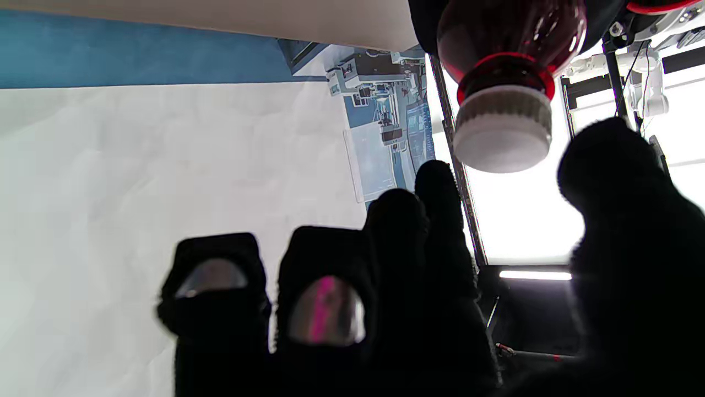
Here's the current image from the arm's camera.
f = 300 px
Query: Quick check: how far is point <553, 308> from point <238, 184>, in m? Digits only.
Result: 3.145
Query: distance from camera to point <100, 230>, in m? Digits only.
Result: 0.425
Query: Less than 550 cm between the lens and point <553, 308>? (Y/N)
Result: Y
